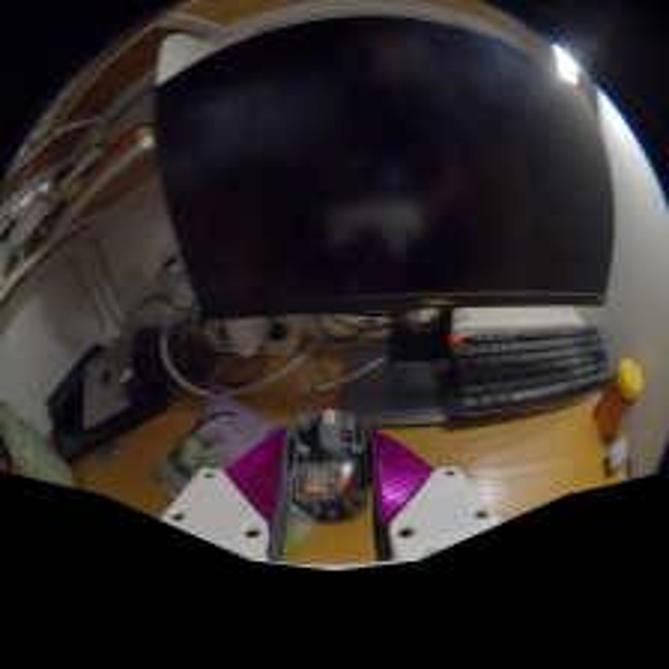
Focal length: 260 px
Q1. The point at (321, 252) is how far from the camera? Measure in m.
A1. about 0.239 meters

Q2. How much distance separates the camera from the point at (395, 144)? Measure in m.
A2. about 0.174 meters

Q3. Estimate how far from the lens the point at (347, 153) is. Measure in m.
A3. about 0.184 meters

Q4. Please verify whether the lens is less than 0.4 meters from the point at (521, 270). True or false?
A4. true

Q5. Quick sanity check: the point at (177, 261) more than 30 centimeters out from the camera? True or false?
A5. true

